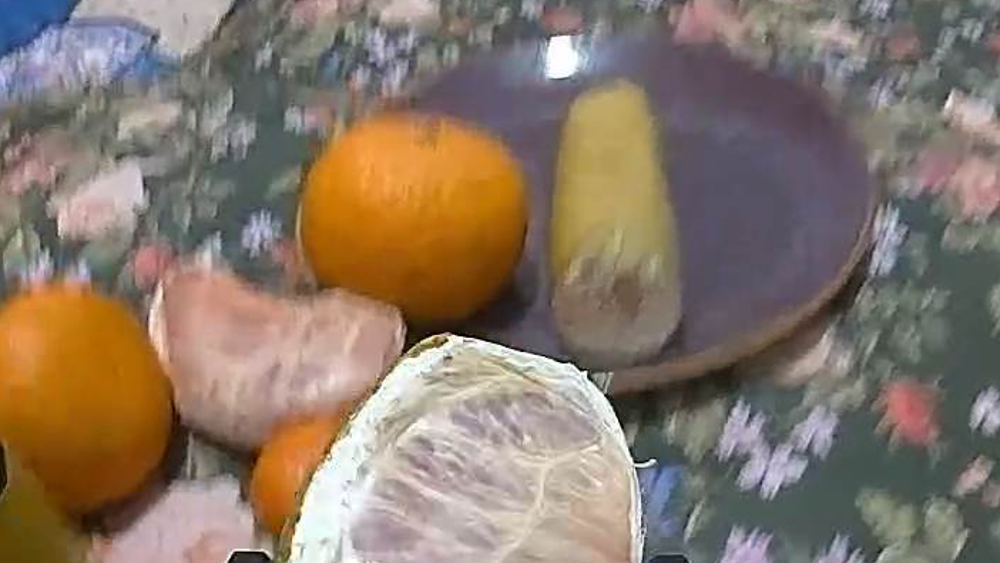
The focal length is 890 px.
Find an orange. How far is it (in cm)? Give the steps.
Location: (409, 214)
Edges: (308, 173), (521, 252)
Apparent size = √((521 − 308)² + (252 − 173)²) = 227 px
True size ≈ 6.5 cm
Distance = focal length × true size / apparent size = 890 × 6.5 / 227 = 25.5 cm
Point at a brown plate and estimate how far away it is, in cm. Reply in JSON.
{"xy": [765, 168], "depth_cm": 28.7}
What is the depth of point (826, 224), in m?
0.26
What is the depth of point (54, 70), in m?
0.88
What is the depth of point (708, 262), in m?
0.27
